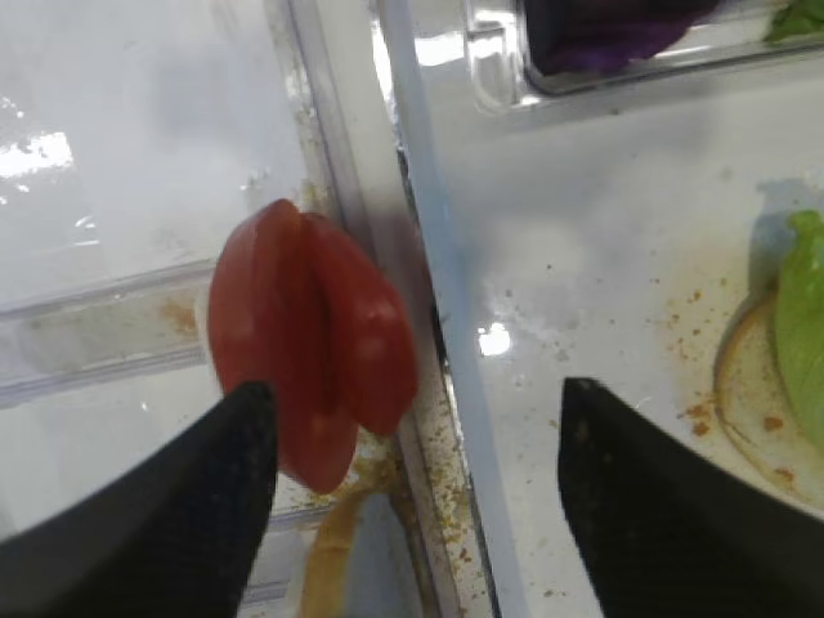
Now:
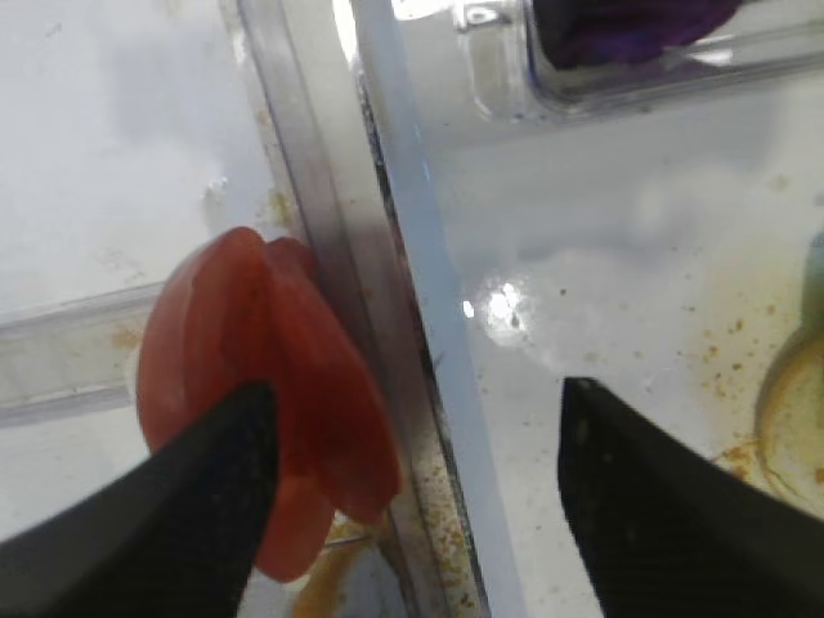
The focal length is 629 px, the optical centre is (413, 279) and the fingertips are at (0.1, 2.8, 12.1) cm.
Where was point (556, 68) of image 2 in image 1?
[544, 75]
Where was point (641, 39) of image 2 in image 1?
[612, 52]
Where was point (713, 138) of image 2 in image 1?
[671, 134]
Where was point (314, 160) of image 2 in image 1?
[342, 153]
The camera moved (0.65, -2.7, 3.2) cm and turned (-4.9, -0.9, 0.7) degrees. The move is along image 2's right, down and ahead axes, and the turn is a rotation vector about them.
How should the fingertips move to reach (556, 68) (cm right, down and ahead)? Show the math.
Same point in image 1: (544, 75)
Lens distortion: small
With the camera's turn undone = (544, 75) rotated by (4.9, 0.9, -0.7) degrees = (556, 11)
Parallax in y = 11 - 68 = -57 px
Pixels from centre = 11 - 279 = -268 px
Depth = (focal length * move down - pixels from centre * move ahead) / parallax = (629 * (-2.7) - (-268) * 3.2) / (-57) = (-1698.3 - (-857.6)) / (-57) = -840.7 / (-57) = 14.7 cm
Right of the camera = (x - centre x) * depth / focal length = (556 - 413) * 14.7 / 629 = 3.3 cm
Down from the camera = (y - centre y) * depth / focal length = (68 - 279) * 14.7 / 629 = -4.9 cm
Offset = (right, down, depth) - fingertips = (3.3, -4.9, 14.7) - (0.1, 2.8, 12.1) = (3.2, -7.7, 2.6) cm
Between the fingers? no
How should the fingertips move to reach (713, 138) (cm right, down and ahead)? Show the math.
Same point in image 1: (671, 134)
Lens distortion: small
With the camera's turn undone = (671, 134) rotated by (4.9, 0.9, -0.7) degrees = (687, 72)
Parallax in y = 72 - 138 = -66 px
Pixels from centre = 72 - 279 = -207 px
Depth = (focal length * move down - pixels from centre * move ahead) / parallax = (629 * (-2.7) - (-207) * 3.2) / (-66) = (-1698.3 - (-662.4)) / (-66) = -1035.9 / (-66) = 15.7 cm
Right of the camera = (x - centre x) * depth / focal length = (713 - 413) * 15.7 / 629 = 7.5 cm
Down from the camera = (y - centre y) * depth / focal length = (138 - 279) * 15.7 / 629 = -3.5 cm
Offset = (right, down, depth) - fingertips = (7.5, -3.5, 15.7) - (0.1, 2.8, 12.1) = (7.4, -6.3, 3.6) cm
Between the fingers? no
